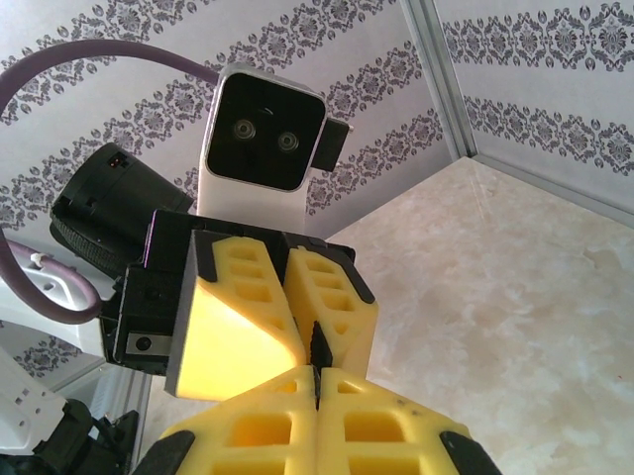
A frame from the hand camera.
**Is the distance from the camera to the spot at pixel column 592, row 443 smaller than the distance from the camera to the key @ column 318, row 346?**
no

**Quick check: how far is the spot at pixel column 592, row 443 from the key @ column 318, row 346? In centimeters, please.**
34.0

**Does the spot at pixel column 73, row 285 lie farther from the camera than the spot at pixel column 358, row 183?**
no

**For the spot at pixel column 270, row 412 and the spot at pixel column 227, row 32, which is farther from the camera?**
spot at pixel column 227, row 32

